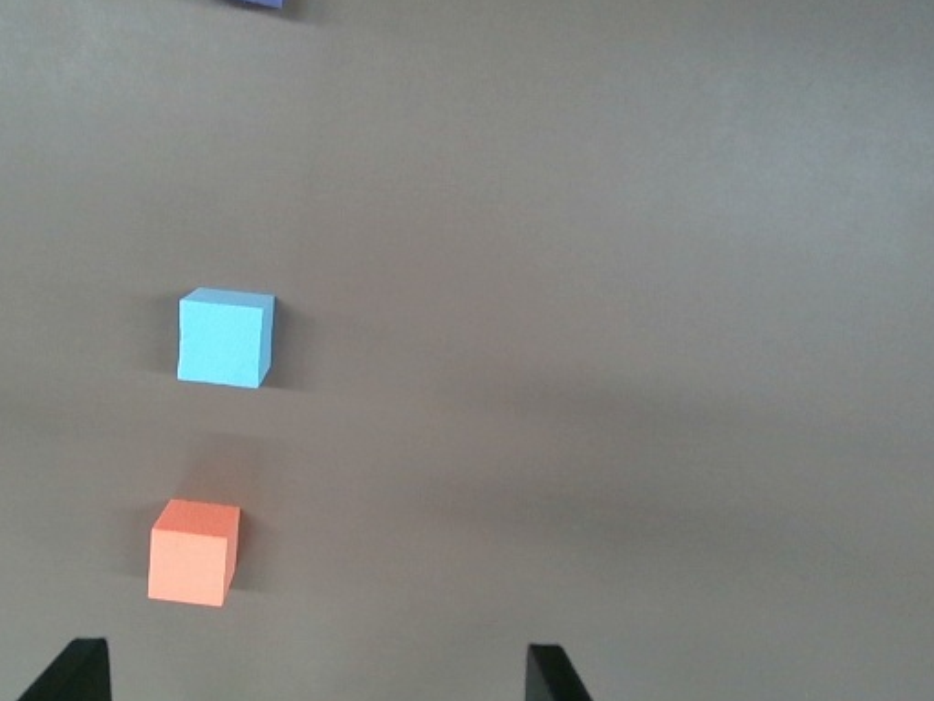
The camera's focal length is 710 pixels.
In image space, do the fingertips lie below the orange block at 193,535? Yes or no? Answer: Yes.
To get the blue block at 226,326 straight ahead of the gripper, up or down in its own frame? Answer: up
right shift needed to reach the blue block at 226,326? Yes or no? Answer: No.
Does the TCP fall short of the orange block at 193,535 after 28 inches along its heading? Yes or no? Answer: No.
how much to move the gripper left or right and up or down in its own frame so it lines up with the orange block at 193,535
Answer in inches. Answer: left by 5.0, down by 3.6
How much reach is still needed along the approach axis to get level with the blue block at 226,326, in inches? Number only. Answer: 13.8
